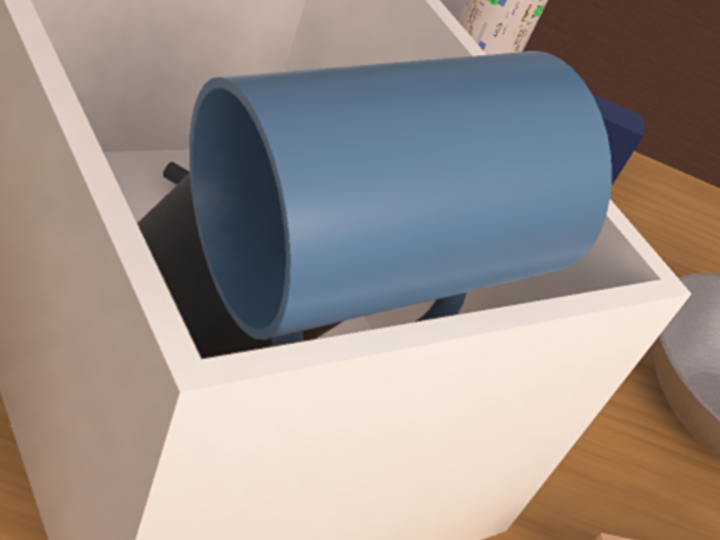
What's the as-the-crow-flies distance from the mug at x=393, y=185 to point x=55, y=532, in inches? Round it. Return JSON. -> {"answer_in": 8}
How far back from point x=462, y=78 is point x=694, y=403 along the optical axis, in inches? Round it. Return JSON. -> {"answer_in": 8}
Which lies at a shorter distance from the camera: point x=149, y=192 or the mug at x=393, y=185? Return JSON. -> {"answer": "mug at x=393, y=185"}
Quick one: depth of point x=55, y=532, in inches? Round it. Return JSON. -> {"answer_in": 15}
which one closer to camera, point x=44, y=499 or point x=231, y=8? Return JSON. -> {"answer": "point x=44, y=499"}
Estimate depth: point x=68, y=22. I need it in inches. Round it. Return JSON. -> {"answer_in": 19}
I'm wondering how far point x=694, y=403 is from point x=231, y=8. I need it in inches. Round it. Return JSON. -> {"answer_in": 13}
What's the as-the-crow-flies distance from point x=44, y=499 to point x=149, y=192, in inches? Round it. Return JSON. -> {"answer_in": 8}
